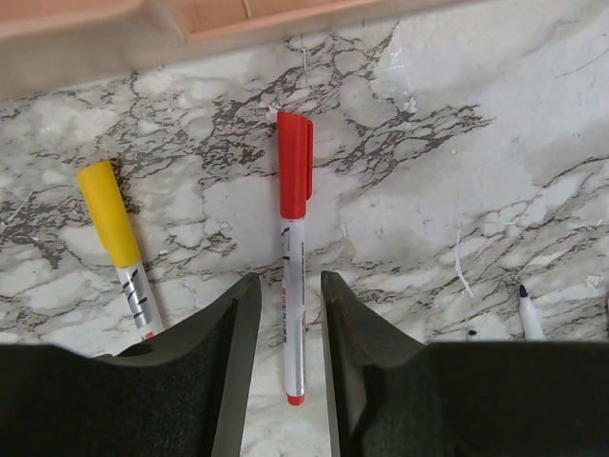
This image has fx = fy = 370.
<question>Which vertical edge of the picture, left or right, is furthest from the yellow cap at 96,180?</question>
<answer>right</answer>
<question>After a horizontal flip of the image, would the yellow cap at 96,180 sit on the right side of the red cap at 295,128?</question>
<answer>yes</answer>
